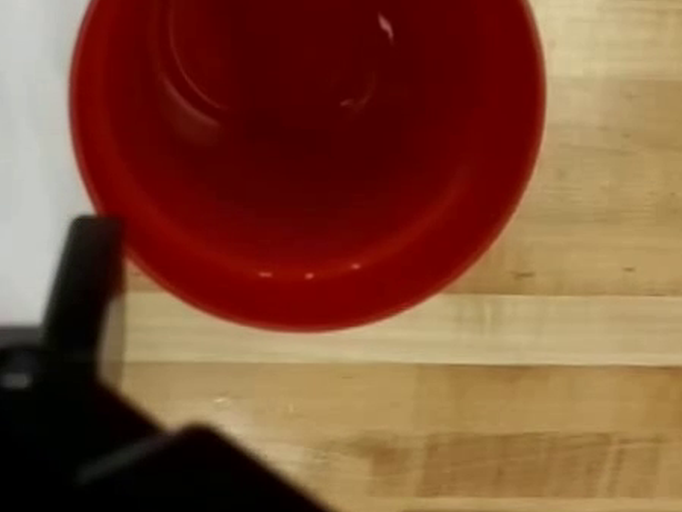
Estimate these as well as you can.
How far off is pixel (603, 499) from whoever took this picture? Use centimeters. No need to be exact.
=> About 44 cm from the camera.
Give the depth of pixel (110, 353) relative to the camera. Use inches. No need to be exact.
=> 5 in, roughly.
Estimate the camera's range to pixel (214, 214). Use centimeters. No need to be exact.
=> Roughly 26 cm from the viewpoint.
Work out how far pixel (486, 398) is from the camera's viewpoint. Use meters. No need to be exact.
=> Its depth is about 0.43 m.
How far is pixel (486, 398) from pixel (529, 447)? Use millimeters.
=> Looks like 26 mm.
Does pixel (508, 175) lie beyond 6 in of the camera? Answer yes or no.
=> Yes
